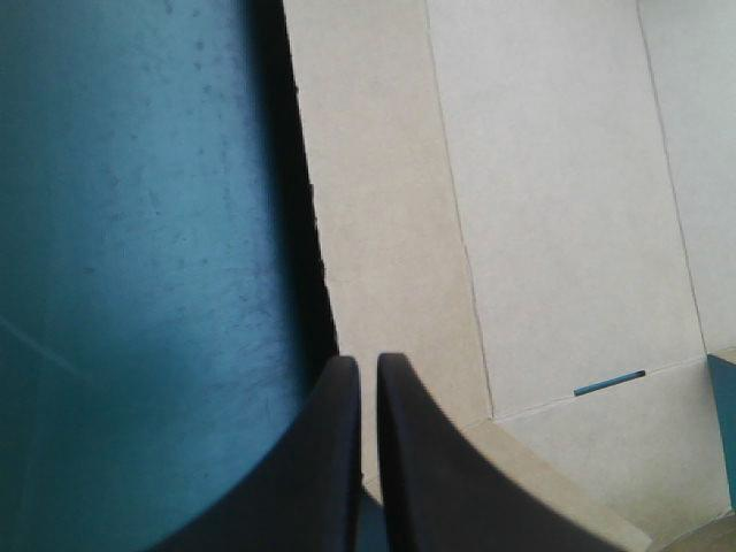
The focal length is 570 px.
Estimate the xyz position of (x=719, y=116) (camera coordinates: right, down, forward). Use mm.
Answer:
(267, -98, 431)

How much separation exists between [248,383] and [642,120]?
1.045 ft

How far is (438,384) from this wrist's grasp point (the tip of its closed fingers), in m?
0.193

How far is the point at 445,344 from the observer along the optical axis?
0.310m

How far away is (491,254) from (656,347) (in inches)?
5.38

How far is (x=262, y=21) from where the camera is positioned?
0.292 m

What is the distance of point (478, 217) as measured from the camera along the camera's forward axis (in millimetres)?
331

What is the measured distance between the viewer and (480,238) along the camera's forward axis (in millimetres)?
329

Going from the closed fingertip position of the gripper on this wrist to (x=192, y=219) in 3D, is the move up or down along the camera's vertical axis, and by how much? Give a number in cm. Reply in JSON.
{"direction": "up", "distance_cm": 4.5}

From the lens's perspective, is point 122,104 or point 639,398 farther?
point 639,398

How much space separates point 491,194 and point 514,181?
20 mm

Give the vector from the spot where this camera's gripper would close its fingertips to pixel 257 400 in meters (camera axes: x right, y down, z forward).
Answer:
(-0.051, 0.040, 0.146)

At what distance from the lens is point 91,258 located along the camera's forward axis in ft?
0.803

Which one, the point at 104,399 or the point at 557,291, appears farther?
the point at 557,291

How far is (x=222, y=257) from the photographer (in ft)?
0.879

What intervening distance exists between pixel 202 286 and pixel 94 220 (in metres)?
0.054

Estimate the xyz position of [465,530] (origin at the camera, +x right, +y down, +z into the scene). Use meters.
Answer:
(0.011, 0.030, 0.061)

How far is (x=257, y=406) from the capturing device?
10.44 inches

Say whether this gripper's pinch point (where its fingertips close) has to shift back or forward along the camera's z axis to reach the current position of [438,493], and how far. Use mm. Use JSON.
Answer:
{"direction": "back", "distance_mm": 51}

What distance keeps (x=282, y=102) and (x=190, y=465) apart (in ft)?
0.582

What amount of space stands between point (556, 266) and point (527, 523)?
305 millimetres

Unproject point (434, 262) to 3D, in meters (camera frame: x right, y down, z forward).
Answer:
(0.039, 0.008, 0.315)

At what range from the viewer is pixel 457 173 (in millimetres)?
330

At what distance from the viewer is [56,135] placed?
245 mm

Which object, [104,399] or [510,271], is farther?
[510,271]
